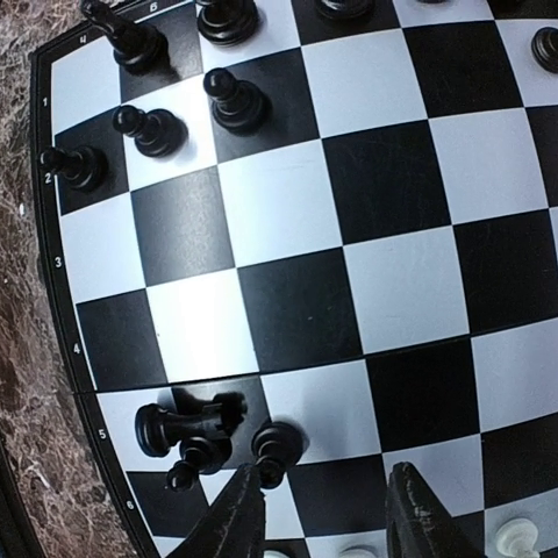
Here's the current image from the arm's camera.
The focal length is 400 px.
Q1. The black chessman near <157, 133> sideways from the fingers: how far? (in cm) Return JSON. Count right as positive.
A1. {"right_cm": -5.0}

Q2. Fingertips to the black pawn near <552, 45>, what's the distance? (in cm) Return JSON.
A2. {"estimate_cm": 14.1}

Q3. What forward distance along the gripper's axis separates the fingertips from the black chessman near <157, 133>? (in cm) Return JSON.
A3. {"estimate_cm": 5.1}

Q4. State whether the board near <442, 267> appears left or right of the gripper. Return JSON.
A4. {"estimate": "right"}

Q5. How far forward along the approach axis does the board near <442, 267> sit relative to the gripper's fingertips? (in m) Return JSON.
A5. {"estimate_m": 0.038}

